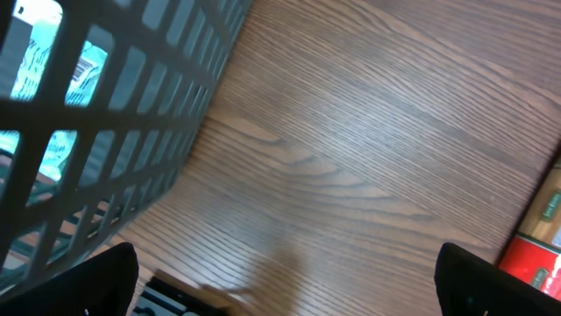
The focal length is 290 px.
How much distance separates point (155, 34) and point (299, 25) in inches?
7.84

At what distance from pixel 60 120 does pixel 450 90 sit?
0.320 meters

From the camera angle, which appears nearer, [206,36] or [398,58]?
[206,36]

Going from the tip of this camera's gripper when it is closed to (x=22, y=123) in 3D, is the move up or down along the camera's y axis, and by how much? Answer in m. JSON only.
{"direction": "up", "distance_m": 0.044}

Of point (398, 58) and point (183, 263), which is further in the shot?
point (183, 263)

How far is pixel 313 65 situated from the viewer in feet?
0.971

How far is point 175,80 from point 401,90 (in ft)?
0.733

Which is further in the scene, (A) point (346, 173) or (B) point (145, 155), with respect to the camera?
(A) point (346, 173)

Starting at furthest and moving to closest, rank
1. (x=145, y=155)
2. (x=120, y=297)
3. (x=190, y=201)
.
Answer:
(x=190, y=201) > (x=145, y=155) > (x=120, y=297)

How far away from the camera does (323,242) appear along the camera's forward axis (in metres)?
0.310

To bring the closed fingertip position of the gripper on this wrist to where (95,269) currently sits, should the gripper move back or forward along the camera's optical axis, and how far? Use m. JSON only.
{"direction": "back", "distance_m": 0.021}

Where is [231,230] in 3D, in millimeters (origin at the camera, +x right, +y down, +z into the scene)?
(-55, 79, 315)

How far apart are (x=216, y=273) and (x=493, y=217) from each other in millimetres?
304

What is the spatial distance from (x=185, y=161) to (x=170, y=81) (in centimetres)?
15.7

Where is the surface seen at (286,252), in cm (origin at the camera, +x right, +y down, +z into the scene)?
(0.5, 10.3, 31.3)

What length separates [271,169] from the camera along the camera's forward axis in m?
0.307

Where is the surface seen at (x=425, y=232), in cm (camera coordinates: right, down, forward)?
(15.4, 7.8, 30.2)

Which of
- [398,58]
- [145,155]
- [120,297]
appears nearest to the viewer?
[120,297]

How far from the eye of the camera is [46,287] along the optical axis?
64 millimetres

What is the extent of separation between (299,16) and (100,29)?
239mm

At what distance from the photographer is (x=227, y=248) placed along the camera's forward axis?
31.7 centimetres

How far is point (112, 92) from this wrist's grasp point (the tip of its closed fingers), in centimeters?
9.3

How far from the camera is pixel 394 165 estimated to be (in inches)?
11.76

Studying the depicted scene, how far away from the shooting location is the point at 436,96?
0.954 ft

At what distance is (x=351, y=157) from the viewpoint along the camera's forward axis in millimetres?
301

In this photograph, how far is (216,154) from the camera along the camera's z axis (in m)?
0.309

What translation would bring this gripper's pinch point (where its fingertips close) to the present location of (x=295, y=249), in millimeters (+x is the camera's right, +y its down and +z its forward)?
(17, 66, 217)
